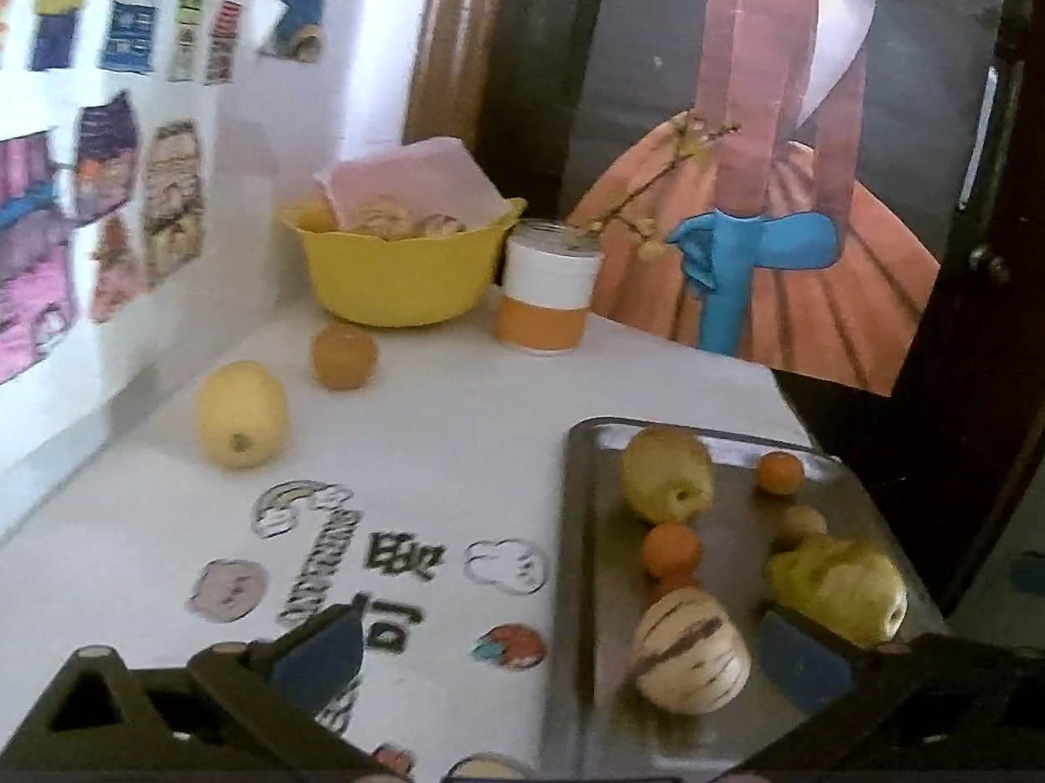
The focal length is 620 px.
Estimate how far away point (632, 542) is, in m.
0.326
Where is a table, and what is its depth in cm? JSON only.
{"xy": [431, 424], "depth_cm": 39.6}
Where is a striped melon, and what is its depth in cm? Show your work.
Pixel: (692, 661)
Opposite edges: (635, 689), (734, 623)
Apparent size = sqrt((734 - 635)^2 + (689 - 623)^2) = 119 px
Physical size: about 4.4 cm
Distance = focal length * physical size / apparent size = 620 * 4.4 / 119 = 22.9 cm
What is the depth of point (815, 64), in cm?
67.3
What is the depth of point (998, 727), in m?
0.061
